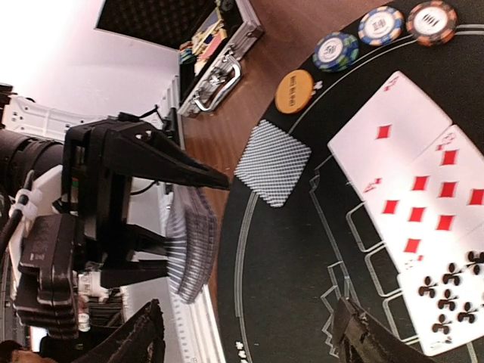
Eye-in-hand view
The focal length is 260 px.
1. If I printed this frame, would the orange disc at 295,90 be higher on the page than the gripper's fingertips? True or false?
True
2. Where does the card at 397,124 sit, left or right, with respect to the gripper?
Right
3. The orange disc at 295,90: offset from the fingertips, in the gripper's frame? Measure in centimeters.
Right by 4.7 centimeters, up by 7.1 centimeters, forward by 19.8 centimeters
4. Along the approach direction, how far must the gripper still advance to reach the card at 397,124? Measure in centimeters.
9.8 centimeters
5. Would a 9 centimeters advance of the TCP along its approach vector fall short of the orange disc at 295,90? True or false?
True
